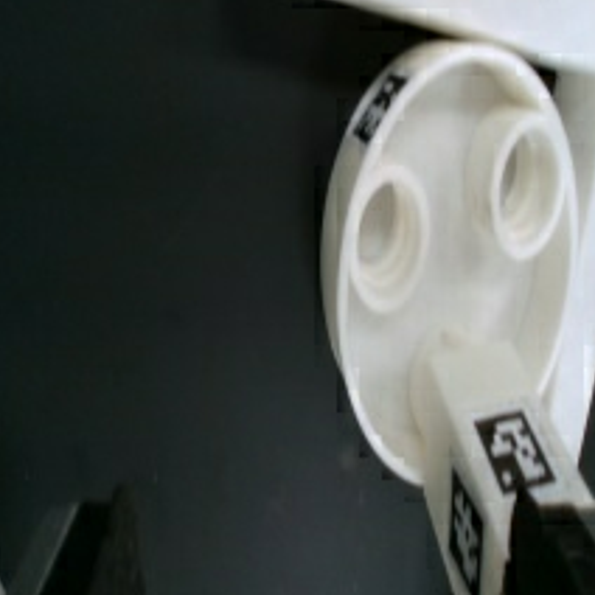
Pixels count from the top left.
From where this photo was taken, how far away is the seat near 456,253? Answer in mm.
About 196 millimetres
What's the length of the vector from the point at 147,225 to the point at 245,284? Answer in mm.
About 42 millimetres
Can you measure the seat near 456,253 to the point at 411,192? Answer in mm.
About 40 millimetres
Distance of the point at 166,234 relative to the point at 562,110? Answer in mm.
About 173 millimetres
